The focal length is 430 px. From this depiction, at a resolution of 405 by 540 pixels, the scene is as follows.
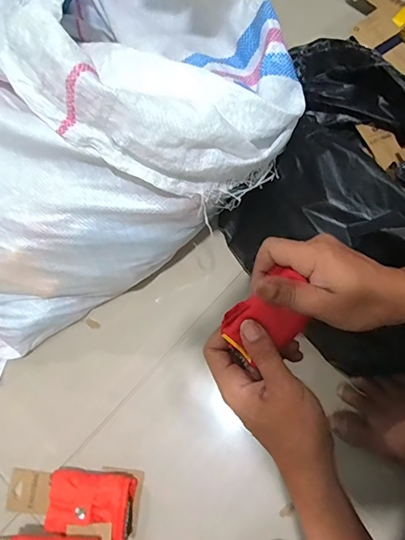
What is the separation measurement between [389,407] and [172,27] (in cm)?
54.1

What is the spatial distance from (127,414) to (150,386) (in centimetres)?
4.3

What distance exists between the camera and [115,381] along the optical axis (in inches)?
22.53

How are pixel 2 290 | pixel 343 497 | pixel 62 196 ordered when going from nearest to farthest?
pixel 343 497 < pixel 62 196 < pixel 2 290

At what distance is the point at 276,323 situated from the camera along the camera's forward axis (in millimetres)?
385

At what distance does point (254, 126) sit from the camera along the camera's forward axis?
1.320 feet

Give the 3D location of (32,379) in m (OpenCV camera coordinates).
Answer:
(-0.221, 0.142, 0.581)

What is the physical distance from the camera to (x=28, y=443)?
560 millimetres

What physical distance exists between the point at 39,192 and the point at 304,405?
0.318 metres

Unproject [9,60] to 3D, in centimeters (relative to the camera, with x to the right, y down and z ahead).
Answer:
(-17.8, -19.4, 39.1)

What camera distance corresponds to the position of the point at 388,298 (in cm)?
35.8

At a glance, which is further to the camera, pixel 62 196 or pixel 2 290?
pixel 2 290

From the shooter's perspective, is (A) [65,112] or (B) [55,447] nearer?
(A) [65,112]

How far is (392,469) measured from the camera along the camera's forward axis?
0.539 meters

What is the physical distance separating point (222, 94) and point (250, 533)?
481mm

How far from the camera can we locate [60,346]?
58.9cm

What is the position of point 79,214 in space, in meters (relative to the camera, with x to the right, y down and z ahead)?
(-0.123, -0.056, 0.434)

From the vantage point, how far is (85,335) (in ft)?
1.939

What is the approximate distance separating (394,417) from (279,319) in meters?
0.240

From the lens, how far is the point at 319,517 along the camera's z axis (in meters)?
0.338

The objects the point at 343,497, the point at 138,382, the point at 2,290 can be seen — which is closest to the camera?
the point at 343,497

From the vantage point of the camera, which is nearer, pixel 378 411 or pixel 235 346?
pixel 235 346

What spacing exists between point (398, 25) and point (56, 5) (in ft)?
1.792
